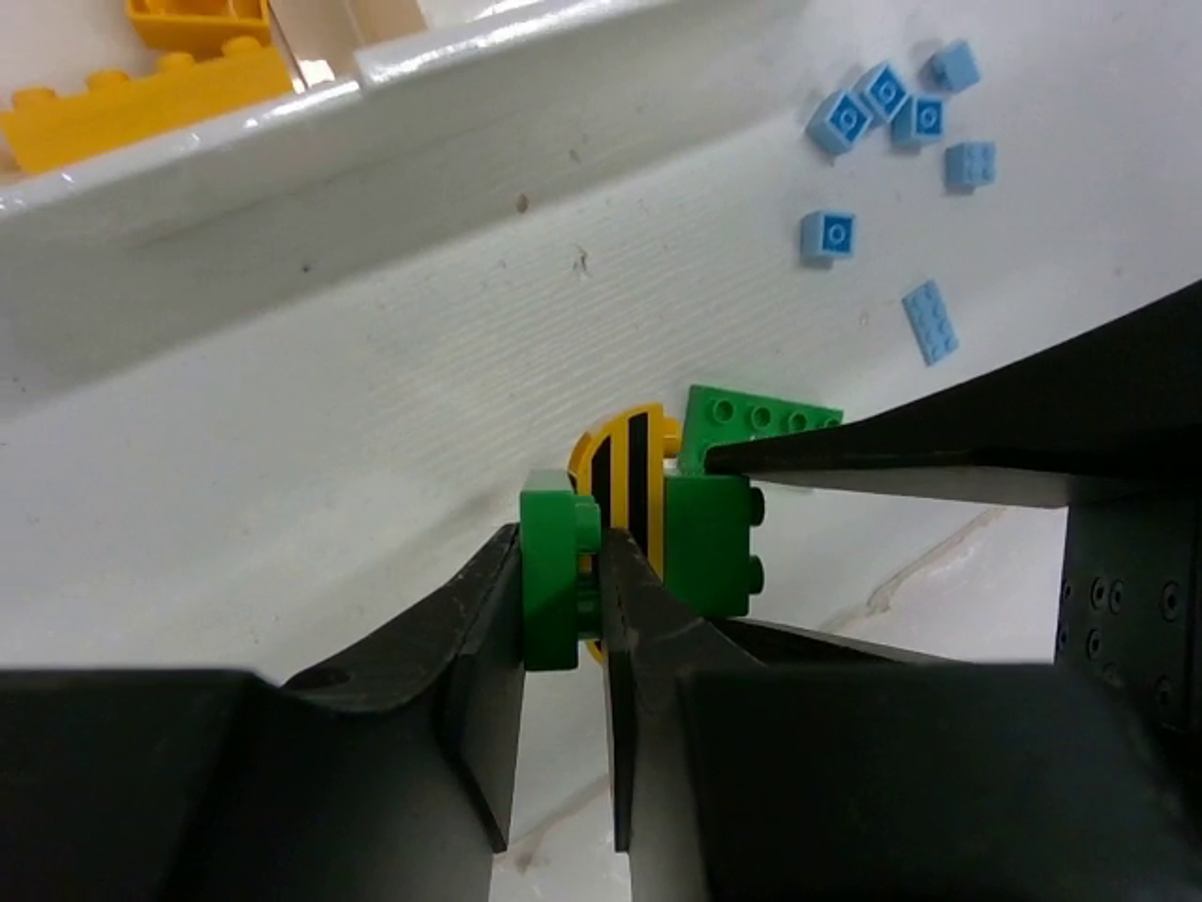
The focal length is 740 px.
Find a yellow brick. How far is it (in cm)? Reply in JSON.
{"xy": [51, 132], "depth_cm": 16.4}
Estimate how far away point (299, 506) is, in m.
0.225
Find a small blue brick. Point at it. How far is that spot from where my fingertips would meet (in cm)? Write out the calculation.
Where the fingertips would meet: pixel (576, 542), depth ≈ 14.9 cm
Small blue brick: pixel (924, 301), depth ≈ 29.9 cm
Forward = object depth − fingertip depth = 29.9 − 14.9 = 15.0 cm
Right of the fingertips ≈ 13.7 cm
Down from the fingertips ≈ -8.2 cm
Distance = √(forward² + right² + down²) = √(15.0² + 13.7² + (-8.2)²) = 21.9 cm
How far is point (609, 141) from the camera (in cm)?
24.4
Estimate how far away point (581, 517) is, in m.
0.130
